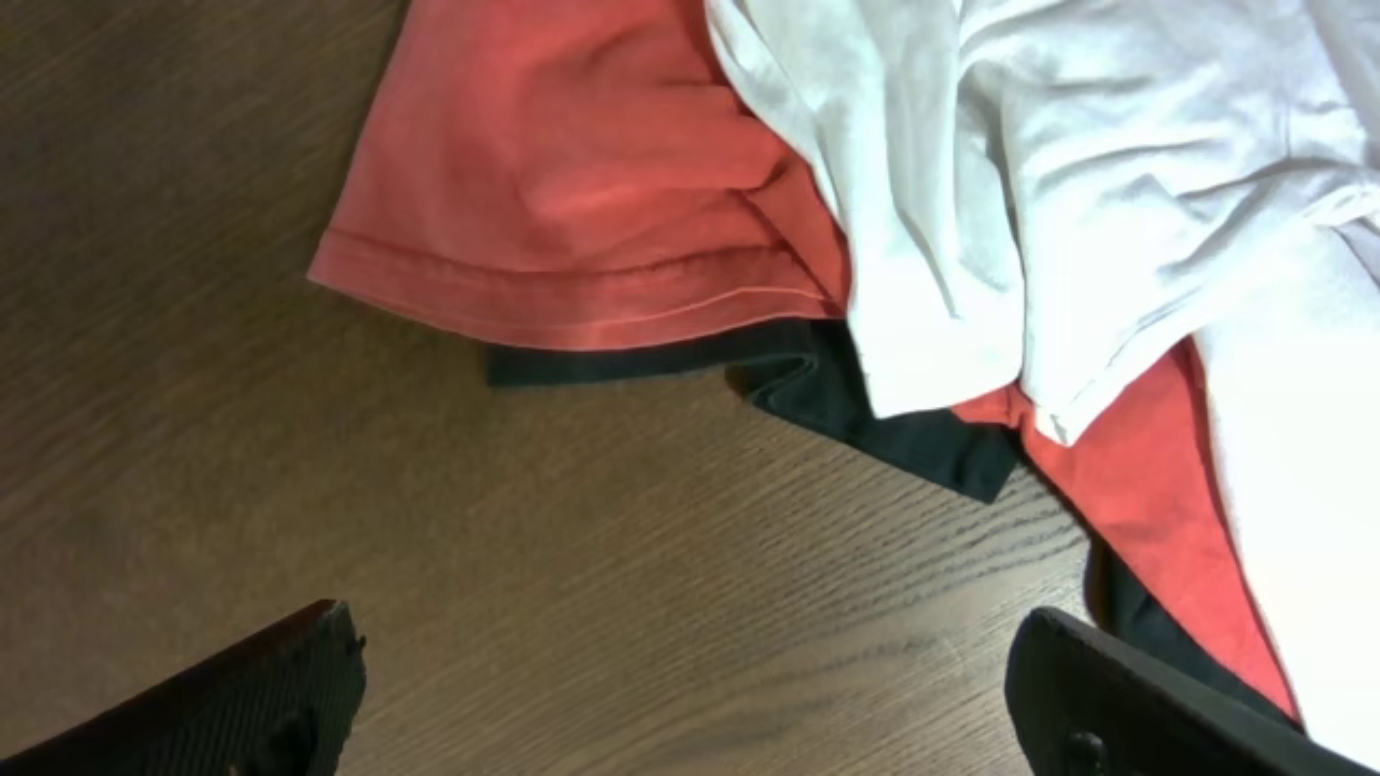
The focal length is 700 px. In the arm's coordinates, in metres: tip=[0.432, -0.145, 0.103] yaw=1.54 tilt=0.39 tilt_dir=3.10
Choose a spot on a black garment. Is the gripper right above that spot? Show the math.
Black garment: pixel (788, 358)
Going straight down, the gripper lands at: (682, 489)
Offset right in the image ≈ 0.029 m
Offset up in the image ≈ 0.039 m
Image right, in the arm's axes = (cos(yaw), sin(yaw)) = (cos(1.54), sin(1.54)) = (0.031, 1.000)
Image up, in the arm's axes = (-sin(yaw), cos(yaw)) = (-1.000, 0.031)
Move = offset right × image right + offset up × image up = 0.029 × (0.031, 1.000) + 0.039 × (-1.000, 0.031) = (-0.038, 0.030) m
Target = tip + move = (0.432, -0.145) + (-0.038, 0.030) = (0.394, -0.115) m
Distance to move = √((-0.038)² + 0.030²) = 0.048 m
Lined up (within 0.02 m)? 0.048 ≥ 0.02, so no
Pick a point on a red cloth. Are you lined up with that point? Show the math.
Red cloth: pixel (583, 212)
Going straight down, the gripper lands at: (682, 489)
Offset right in the image ≈ -0.028 m
Offset up in the image ≈ 0.080 m
Image right, in the arm's axes = (cos(yaw), sin(yaw)) = (cos(1.54), sin(1.54)) = (0.031, 1.000)
Image up, in the arm's axes = (-sin(yaw), cos(yaw)) = (-1.000, 0.031)
Move = offset right × image right + offset up × image up = -0.028 × (0.031, 1.000) + 0.080 × (-1.000, 0.031) = (-0.081, -0.026) m
Target = tip + move = (0.432, -0.145) + (-0.081, -0.026) = (0.351, -0.171) m
Distance to move = √((-0.081)² + (-0.026)²) = 0.085 m
Lined up (within 0.02 m)? 0.085 ≥ 0.02, so no
